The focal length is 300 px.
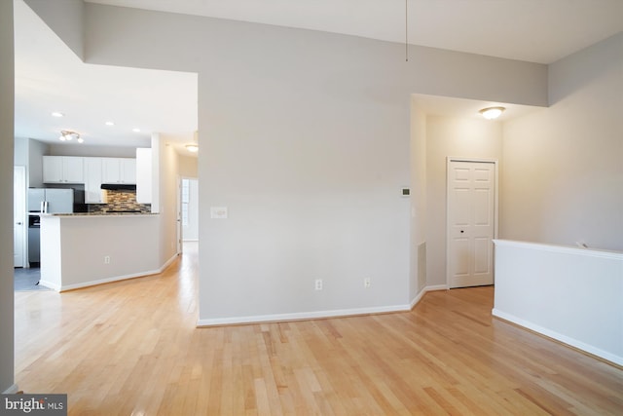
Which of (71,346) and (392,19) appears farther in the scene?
(392,19)

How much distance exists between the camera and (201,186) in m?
3.20

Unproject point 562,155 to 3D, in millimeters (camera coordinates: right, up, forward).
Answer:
(3517, 738, 4145)

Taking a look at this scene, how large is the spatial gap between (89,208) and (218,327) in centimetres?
591

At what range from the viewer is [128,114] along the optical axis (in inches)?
187

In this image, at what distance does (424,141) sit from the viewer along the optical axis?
4480 mm

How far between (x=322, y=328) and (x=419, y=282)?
1785mm

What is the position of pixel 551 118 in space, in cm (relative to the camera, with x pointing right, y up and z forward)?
(348, 130, 429)

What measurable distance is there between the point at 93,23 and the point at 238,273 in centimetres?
295

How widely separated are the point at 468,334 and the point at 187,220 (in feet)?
32.8

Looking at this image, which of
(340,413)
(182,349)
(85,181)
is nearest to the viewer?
(340,413)

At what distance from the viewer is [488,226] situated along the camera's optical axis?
4957mm

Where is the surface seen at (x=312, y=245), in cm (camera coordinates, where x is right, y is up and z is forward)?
(2, -45, 348)

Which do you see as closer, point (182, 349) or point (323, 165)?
point (182, 349)

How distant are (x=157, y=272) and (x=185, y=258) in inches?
64.4

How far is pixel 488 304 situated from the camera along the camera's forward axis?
4.02 meters

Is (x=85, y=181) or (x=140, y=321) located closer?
(x=140, y=321)

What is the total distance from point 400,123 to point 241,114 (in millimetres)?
1951

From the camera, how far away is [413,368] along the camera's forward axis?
239 centimetres

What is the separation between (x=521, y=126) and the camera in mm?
4707

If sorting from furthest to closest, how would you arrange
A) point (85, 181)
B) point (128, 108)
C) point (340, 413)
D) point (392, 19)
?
point (85, 181), point (128, 108), point (392, 19), point (340, 413)

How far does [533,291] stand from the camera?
10.5ft

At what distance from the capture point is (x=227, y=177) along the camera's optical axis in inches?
128
